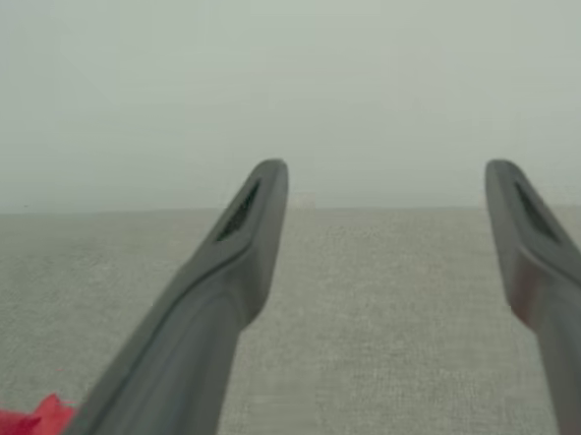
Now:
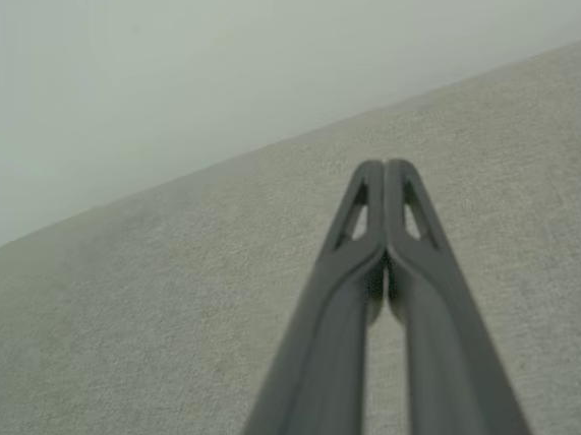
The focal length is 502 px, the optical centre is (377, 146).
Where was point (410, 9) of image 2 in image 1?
[411, 123]
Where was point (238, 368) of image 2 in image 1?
out of view
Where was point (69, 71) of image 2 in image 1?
[62, 69]
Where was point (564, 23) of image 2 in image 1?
[544, 180]
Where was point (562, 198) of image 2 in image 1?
[520, 376]
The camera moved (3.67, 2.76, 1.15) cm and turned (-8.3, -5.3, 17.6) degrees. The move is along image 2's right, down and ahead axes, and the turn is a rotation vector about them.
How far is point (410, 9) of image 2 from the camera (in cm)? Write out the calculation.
Same point in image 1: (411, 123)
Lens distortion: small
Corrected for the turn = (411, 123) rotated by (8.3, 5.3, -17.6) degrees = (438, 33)
Parallax in x = 438 - 410 = 28 px
Pixels from centre = 438 - 377 = 61 px
Depth = (focal length * move right - pixels from centre * move ahead) / parallax = (502 * 3.67 - 61 * 1.15) / 28 = (1842.34 - 70.15) / 28 = 1772.19 / 28 = 63.3 cm
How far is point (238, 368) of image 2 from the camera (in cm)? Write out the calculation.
Same point in image 1: out of view, so can't triangulate
Estimated depth: about 27.2 cm
